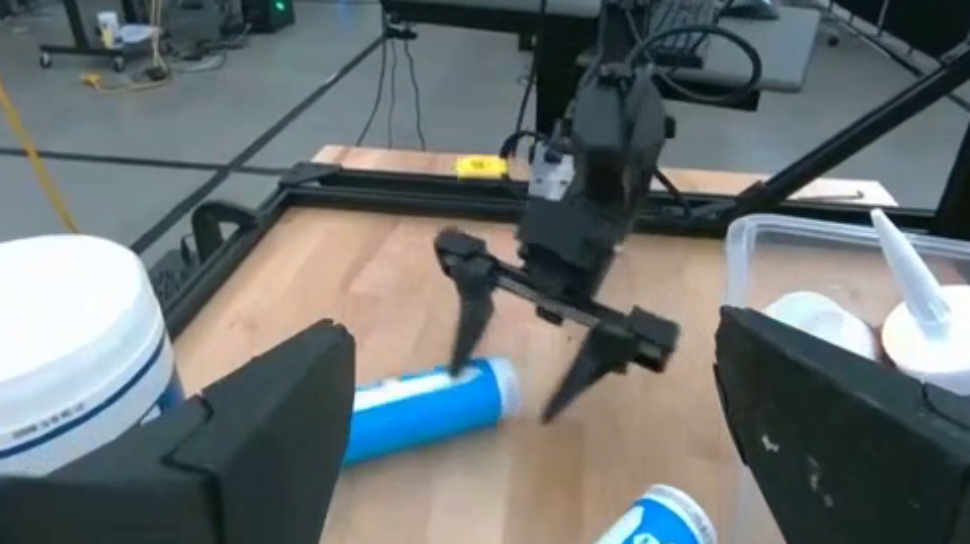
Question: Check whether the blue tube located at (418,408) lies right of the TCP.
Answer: no

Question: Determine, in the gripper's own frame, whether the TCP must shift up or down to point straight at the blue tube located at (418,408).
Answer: down

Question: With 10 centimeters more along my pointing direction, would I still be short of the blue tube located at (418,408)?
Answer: yes

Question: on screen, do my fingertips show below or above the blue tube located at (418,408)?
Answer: above

